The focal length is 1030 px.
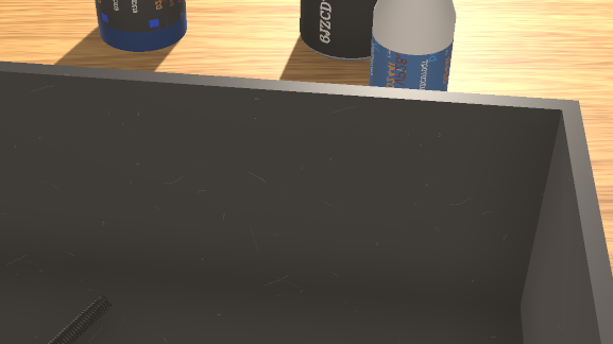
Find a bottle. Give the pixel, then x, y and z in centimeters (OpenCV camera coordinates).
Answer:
[414,16], at (5.6, -8.0, 52.7)

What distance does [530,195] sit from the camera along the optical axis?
0.456 metres

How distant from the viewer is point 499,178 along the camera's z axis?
45.1cm

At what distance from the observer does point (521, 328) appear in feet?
1.598

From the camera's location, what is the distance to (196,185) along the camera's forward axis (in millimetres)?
470

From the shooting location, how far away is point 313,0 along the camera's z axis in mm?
652

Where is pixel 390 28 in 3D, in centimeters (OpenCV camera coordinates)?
(4.4, -7.5, 53.3)

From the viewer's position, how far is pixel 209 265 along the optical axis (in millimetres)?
502

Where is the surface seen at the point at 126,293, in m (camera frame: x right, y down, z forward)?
(-0.088, 0.059, 0.501)

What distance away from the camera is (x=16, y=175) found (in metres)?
0.477

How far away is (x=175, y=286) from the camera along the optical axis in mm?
506
